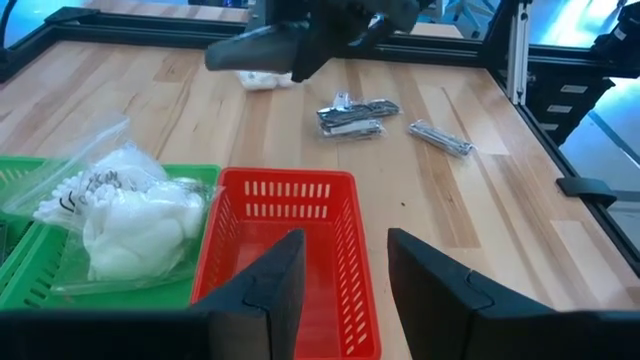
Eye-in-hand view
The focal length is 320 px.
<question>Depth order question: does pixel <373, 112> come after pixel <385, 335> going away from the camera? Write 1 for yes and 0 for no.</question>
<answer>1</answer>
<question>What's the distance to pixel <356, 39> from the camera position? (in cm)</question>
<answer>29.1</answer>
<question>Report the depth value at pixel <239, 55>. (in cm)</question>
<answer>26.0</answer>
<question>What depth would a depth sensor at the camera report for pixel <182, 250>? (in cm)</question>
<answer>24.5</answer>
